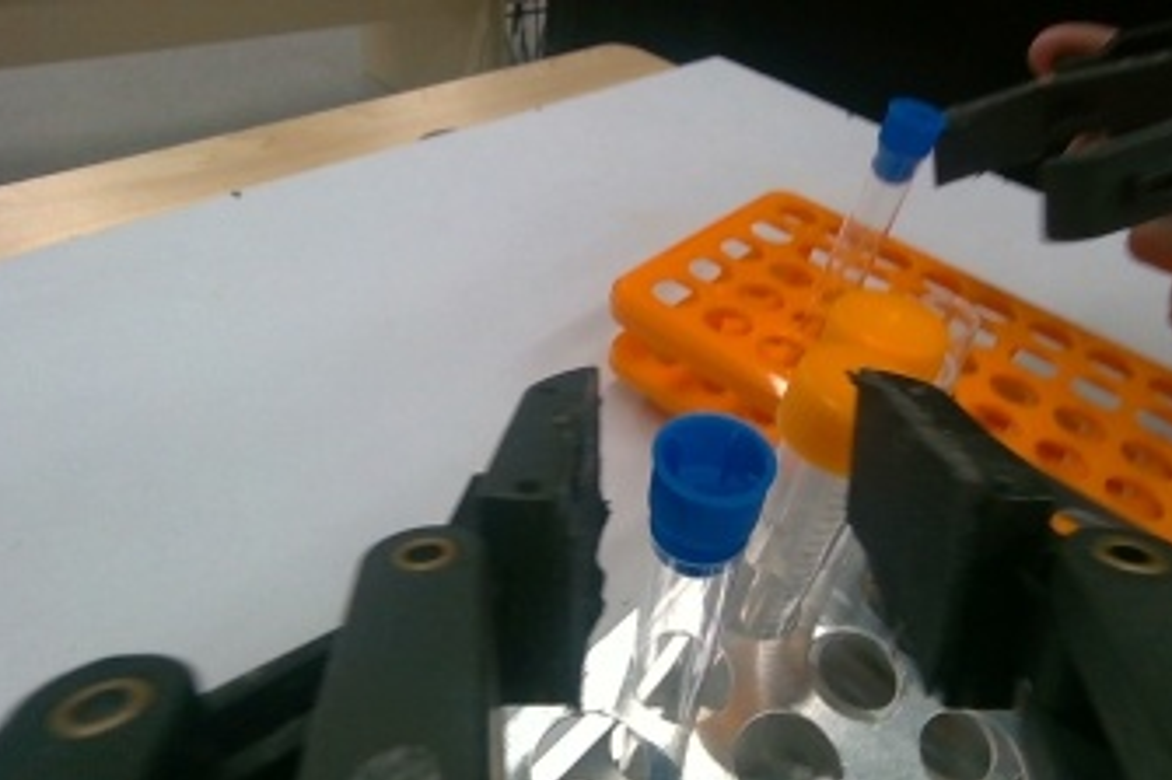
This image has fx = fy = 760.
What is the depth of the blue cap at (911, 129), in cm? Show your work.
Physical size ~ 2.2 cm
Edges: (895, 179), (920, 102)
Size in pixels = sqrt((920 - 895)**2 + (179 - 102)**2) = 81 px
Depth = focal length * physical size / size in pixels = 760 * 2.2 / 81 = 20.6 cm
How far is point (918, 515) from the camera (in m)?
0.085
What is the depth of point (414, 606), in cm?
6.4
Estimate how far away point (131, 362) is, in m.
0.277
